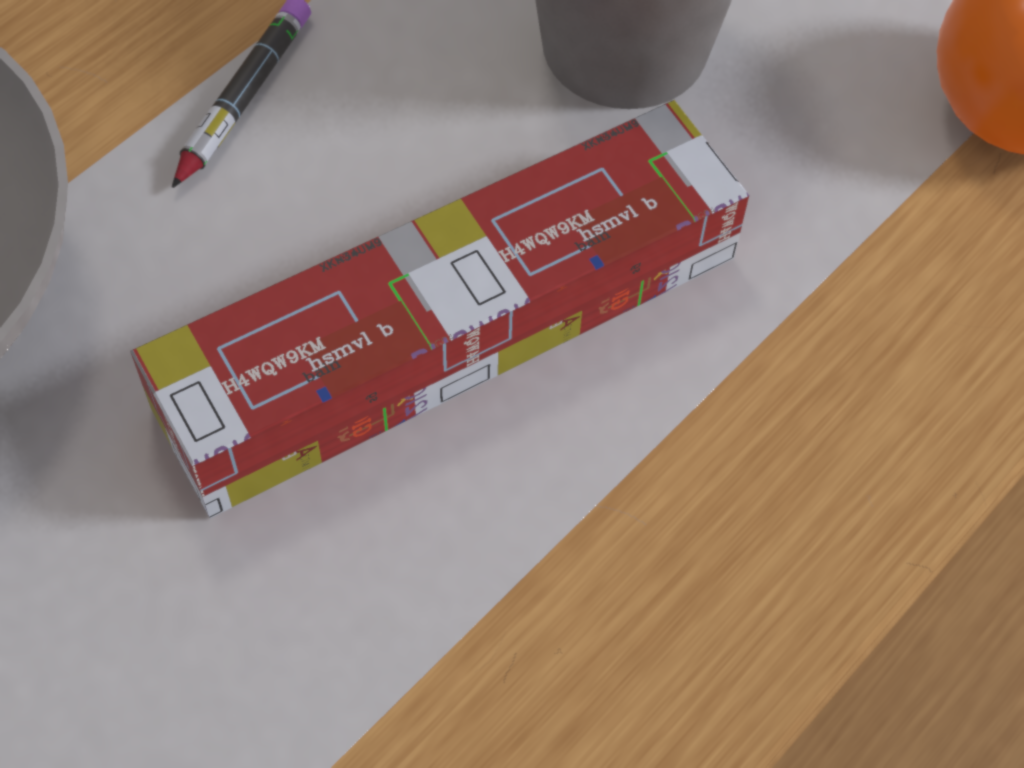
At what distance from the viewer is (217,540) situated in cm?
53.2

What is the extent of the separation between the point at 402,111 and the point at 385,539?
0.172 metres

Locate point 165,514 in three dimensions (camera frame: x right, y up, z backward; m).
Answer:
(-0.111, -0.042, -0.536)

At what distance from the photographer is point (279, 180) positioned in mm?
601

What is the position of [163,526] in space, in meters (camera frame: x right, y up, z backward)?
(-0.111, -0.046, -0.534)

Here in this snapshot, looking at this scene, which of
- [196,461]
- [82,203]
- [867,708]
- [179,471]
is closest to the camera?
[196,461]

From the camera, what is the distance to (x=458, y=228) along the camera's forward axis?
0.544 m

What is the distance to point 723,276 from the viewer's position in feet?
1.917

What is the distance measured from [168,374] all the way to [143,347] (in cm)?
1.3

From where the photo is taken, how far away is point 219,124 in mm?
601

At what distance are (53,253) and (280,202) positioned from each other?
98 mm

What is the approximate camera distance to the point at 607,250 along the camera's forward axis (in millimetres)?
541

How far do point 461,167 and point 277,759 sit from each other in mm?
224

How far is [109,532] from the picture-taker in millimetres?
533

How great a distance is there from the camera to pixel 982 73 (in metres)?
0.571

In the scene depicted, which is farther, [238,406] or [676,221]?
[676,221]

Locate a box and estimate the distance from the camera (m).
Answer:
(439, 305), 0.530 m

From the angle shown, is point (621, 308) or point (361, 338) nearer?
point (361, 338)
